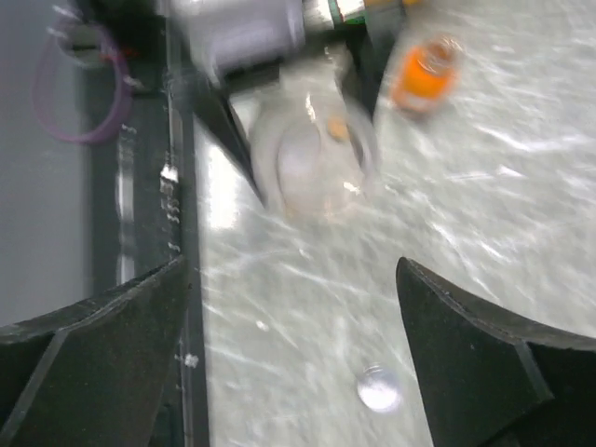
Query: what depth is the point at (27, 230) at
Report lengths in cm.
Result: 48.1
Query: Need depth of the point at (108, 293) from the camera. Report lengths in cm.
Result: 10.3
Query: Say the depth of the orange bottle seen at (424, 70). Report lengths in cm.
Result: 41.0
Query: What's the camera's distance to the point at (357, 392) (cm)?
Result: 45.8
Query: What's the spatial distance between the point at (344, 301) and the orange bottle seen at (424, 70) (cm)?
Result: 29.2
Query: Tell me the distance between the camera and the point at (537, 408). Report lengths in cm.
Result: 6.0
